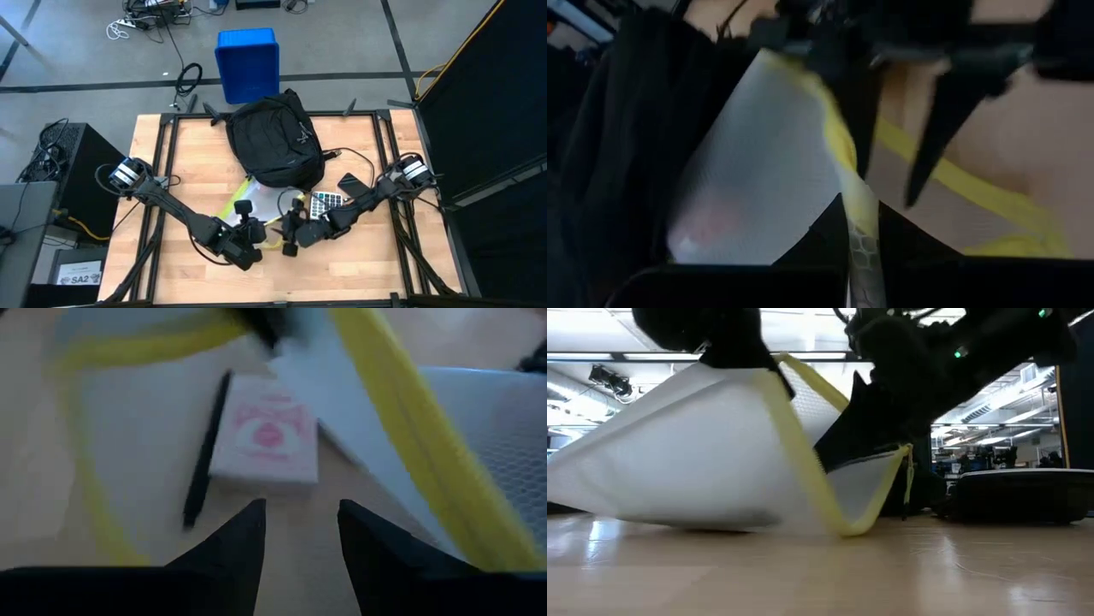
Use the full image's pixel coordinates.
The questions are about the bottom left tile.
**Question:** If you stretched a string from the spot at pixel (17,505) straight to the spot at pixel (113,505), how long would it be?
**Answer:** 0.059m

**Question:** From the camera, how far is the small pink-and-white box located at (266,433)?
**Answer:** 0.210m

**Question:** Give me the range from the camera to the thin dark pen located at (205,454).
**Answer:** 0.206m

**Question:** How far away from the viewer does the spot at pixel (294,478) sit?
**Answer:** 0.188m

